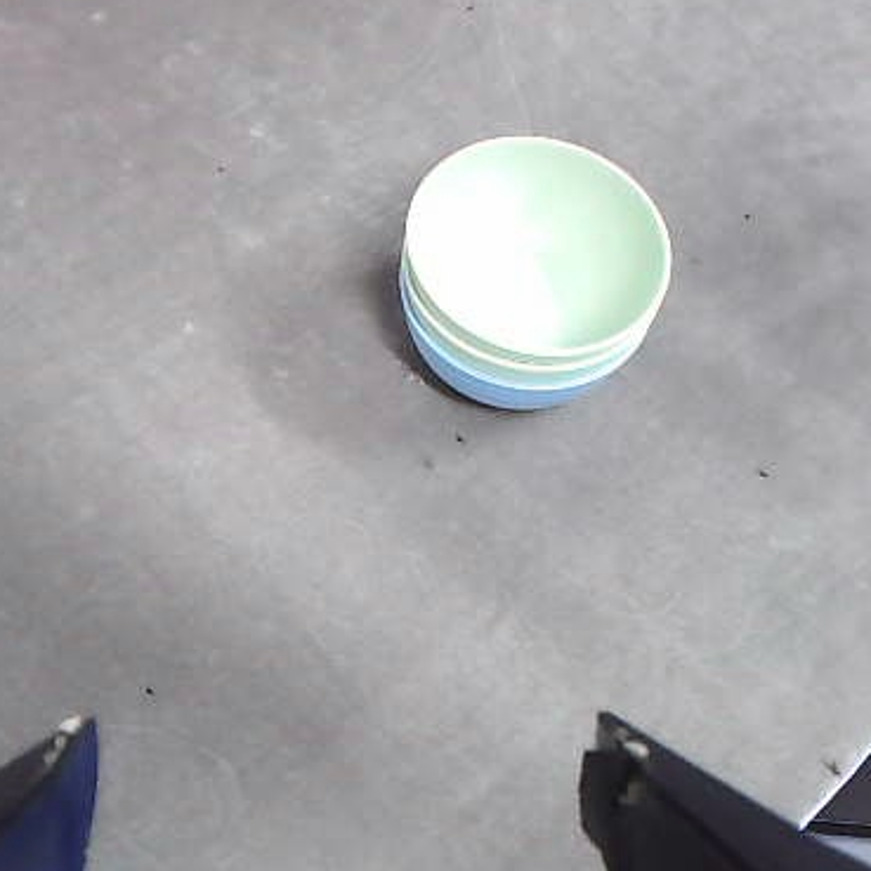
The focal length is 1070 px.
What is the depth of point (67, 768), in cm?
11.6
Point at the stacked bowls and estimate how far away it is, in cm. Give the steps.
Pixel: (536, 272)
Edges: (400, 273), (671, 273)
Size in the image = 671 − 400 = 271 px
Real size ≈ 14.6 cm
Distance = focal length × real size ÷ size in the image = 1070 × 14.6 ÷ 271 = 57.6 cm
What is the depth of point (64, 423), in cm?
59.8
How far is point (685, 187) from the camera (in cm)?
70.0
